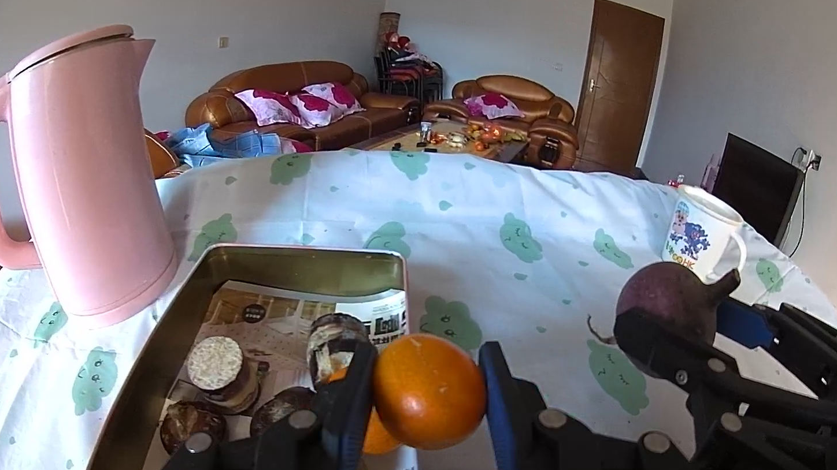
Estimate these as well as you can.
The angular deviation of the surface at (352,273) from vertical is 1 deg.
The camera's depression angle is 30 deg.
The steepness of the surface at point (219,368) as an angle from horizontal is 8 deg.
